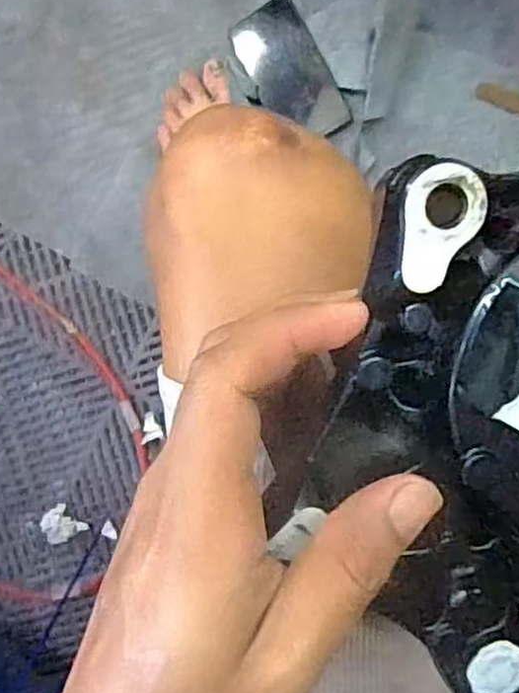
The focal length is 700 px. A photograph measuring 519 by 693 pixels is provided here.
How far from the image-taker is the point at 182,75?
751mm

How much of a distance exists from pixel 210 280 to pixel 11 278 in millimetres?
566

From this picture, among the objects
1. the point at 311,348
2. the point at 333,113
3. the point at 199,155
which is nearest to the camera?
the point at 311,348

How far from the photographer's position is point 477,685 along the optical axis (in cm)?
24.4

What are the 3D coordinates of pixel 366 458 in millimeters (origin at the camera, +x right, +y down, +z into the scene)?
(32, 34, 223)

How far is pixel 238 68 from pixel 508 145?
299 mm

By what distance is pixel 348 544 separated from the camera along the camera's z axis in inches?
7.36

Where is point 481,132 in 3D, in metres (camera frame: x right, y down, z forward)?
(0.232, -0.228, 0.772)

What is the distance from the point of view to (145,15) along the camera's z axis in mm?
761

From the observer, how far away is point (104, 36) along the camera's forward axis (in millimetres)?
762

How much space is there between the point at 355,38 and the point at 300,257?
497 mm

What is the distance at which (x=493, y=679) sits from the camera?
0.802 feet

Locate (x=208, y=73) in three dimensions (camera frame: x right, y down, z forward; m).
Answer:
(-0.058, -0.295, 0.752)

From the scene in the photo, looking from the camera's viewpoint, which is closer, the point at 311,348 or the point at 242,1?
the point at 311,348

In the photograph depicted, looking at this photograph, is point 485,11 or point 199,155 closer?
point 199,155

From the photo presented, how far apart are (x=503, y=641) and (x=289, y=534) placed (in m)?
0.10

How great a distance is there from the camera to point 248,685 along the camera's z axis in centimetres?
17.8

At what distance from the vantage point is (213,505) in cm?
17.4

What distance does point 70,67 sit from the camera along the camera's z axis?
76.5cm

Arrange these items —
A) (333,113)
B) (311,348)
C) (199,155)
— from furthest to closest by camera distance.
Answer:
(333,113)
(199,155)
(311,348)

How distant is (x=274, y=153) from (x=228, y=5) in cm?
55.8

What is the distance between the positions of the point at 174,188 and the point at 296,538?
0.16 m
